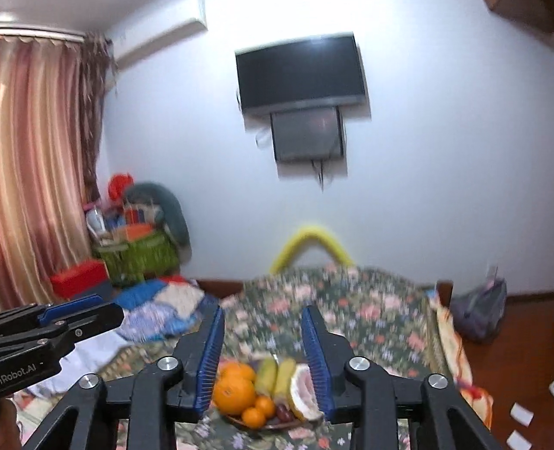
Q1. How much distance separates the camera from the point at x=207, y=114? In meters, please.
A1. 1.640 m.

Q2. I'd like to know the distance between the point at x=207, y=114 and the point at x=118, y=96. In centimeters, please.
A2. 97.2 cm.

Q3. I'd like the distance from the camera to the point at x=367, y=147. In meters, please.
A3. 1.423 m.

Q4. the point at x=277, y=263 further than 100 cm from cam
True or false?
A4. True.

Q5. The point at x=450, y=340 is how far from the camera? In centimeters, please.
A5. 54.4 cm.

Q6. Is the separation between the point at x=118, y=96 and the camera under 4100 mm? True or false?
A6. True.

